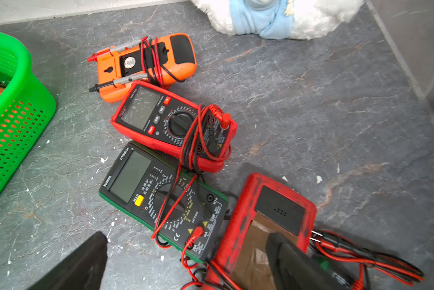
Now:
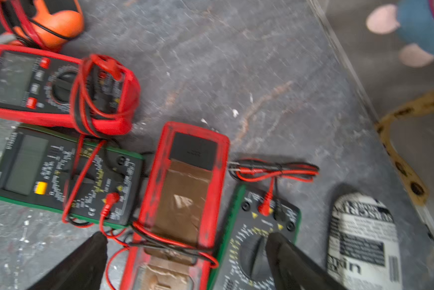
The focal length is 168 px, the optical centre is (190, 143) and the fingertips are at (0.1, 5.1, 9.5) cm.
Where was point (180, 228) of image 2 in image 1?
[257, 284]
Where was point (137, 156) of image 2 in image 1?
[224, 198]
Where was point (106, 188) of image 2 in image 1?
[193, 219]
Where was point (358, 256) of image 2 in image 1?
out of view
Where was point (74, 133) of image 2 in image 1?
[172, 161]
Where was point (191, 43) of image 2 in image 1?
[281, 103]
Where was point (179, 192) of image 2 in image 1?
[260, 247]
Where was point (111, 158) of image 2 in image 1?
[202, 193]
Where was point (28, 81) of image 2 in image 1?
[152, 112]
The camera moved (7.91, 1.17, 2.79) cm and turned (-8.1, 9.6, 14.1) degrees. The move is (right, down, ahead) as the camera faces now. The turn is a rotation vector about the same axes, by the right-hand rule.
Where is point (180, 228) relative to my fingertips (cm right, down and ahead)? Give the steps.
Match in image 1: (257, 284)
Lens distortion: small
Corrected for the turn = (257, 284) rotated by (8.1, -9.6, -14.1) degrees = (246, 227)
Disparity in x = 246 - 180 = 66 px
Pixels from centre = 246 - 190 = 56 px
Depth = (focal length * move right - pixels from centre * move ahead) / disparity = (168 * 7.91 - 56 * 2.79) / 66 = (1328.88 - 156.24) / 66 = 1172.64 / 66 = 17.8 cm
Right of the camera: about -1.1 cm
Down from the camera: about 8.3 cm
Offset = (right, down, depth) - fingertips = (-1.1, 8.3, 17.8) - (0.1, 5.1, 9.5) = (-1.2, 3.2, 8.3) cm
Between the fingers? no
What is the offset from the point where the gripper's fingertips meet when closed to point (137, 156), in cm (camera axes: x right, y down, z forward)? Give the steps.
Match in image 1: (224, 198)
Lens distortion: small
Corrected for the turn = (224, 198) rotated by (8.1, -9.6, -14.1) degrees = (204, 166)
Disparity in x = 204 - 137 = 67 px
Pixels from centre = 204 - 190 = 14 px
Depth = (focal length * move right - pixels from centre * move ahead) / disparity = (168 * 7.91 - 14 * 2.79) / 67 = (1328.88 - 39.06) / 67 = 1289.82 / 67 = 19.3 cm
Right of the camera = (x - centre x) * depth / focal length = (137 - 190) * 19.3 / 168 = -6.1 cm
Down from the camera = (y - centre y) * depth / focal length = (156 - 143) * 19.3 / 168 = 1.5 cm
Offset = (right, down, depth) - fingertips = (-6.1, 1.5, 19.3) - (0.1, 5.1, 9.5) = (-6.2, -3.6, 9.8) cm
Between the fingers? no
